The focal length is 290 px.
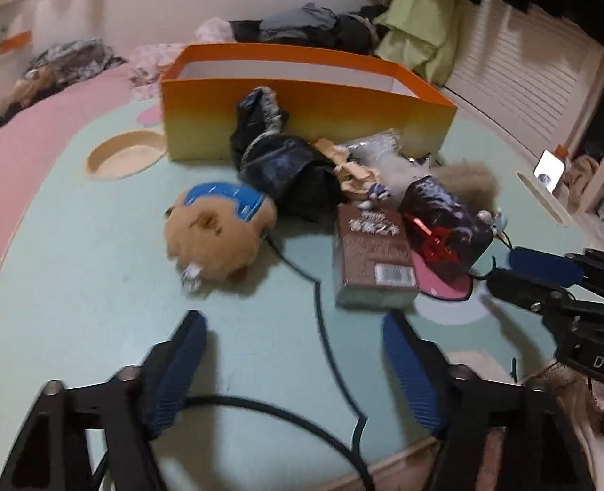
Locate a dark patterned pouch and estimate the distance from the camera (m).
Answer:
[445, 219], 0.148 m

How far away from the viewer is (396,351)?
10.1cm

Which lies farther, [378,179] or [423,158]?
[423,158]

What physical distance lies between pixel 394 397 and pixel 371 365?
0.064 feet

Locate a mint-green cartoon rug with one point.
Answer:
[107,294]

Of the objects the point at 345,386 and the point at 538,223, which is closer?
the point at 345,386

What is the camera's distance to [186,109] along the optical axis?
16.7 centimetres

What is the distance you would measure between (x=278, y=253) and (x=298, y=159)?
0.053 m

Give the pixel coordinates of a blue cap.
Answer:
(246, 201)

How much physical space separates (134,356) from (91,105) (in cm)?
98.0

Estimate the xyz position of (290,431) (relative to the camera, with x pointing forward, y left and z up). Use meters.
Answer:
(0.099, 0.004, -0.075)

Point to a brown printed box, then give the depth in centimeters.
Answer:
[372,261], 14.0 centimeters

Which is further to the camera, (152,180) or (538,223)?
(538,223)

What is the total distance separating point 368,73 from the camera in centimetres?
28.4

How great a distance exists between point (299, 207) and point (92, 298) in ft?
0.409

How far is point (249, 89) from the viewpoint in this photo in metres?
0.168

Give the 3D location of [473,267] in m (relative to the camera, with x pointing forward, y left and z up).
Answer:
(0.177, -0.120, -0.016)

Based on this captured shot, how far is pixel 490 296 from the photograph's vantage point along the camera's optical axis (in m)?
0.162

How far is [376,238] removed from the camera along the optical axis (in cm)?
15.1

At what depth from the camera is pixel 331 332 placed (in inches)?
5.25

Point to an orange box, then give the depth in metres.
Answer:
(304, 115), 0.192 metres

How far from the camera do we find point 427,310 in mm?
149
